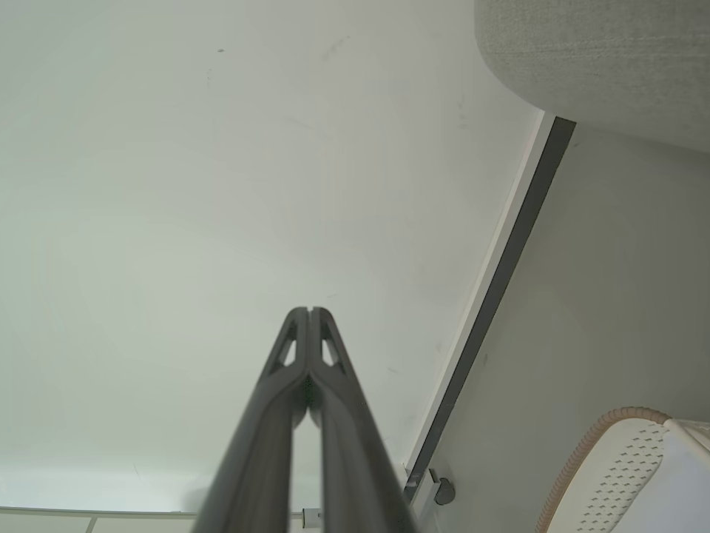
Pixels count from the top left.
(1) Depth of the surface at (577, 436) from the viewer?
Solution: About 60.7 cm
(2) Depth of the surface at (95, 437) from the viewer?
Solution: About 82.3 cm
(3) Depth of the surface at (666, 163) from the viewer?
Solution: About 52.3 cm
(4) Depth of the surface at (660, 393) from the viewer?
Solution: About 49.4 cm
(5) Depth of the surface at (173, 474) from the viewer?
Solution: About 93.4 cm
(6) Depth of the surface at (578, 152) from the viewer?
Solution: About 67.1 cm
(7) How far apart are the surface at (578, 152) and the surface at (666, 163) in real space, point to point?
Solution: About 16.3 cm
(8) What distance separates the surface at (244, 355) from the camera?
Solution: About 78.3 cm
